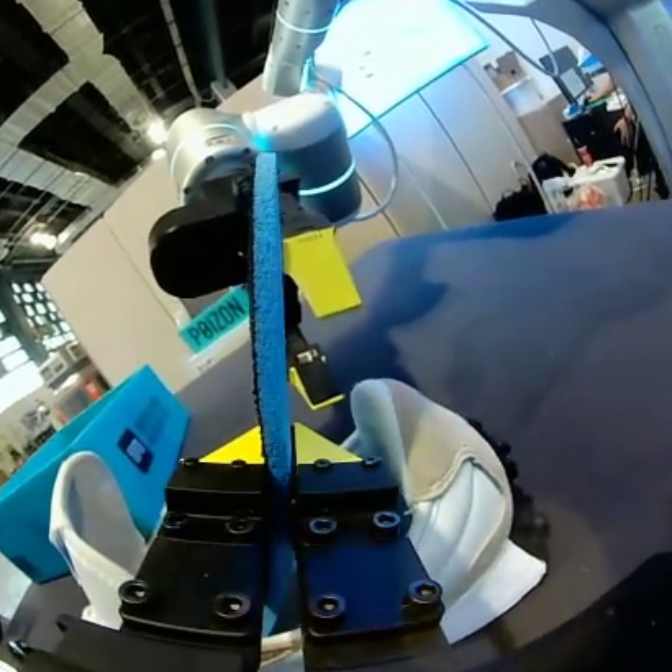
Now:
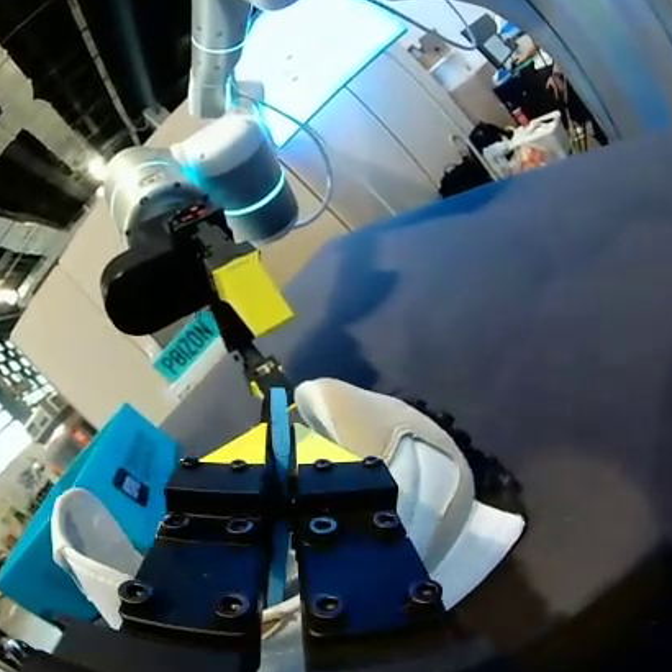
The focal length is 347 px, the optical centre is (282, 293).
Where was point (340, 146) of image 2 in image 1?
[405, 150]
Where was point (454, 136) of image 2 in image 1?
[517, 163]
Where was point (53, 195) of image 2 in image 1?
[108, 151]
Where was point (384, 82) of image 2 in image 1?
[456, 95]
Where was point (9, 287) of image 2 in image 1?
[49, 232]
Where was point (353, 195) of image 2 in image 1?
[409, 202]
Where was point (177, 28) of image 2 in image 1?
[257, 7]
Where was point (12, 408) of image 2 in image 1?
[30, 349]
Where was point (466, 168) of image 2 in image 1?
[523, 196]
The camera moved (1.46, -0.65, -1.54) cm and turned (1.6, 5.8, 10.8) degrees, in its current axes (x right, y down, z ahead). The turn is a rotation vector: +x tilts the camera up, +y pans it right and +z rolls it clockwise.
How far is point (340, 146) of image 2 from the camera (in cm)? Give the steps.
In image 1: (405, 150)
Lens distortion: too large to triangulate
Depth by eye ≈ 222.1 cm
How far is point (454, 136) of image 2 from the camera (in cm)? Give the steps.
In image 1: (517, 163)
Lens distortion: too large to triangulate
Depth by eye ≈ 234.2 cm
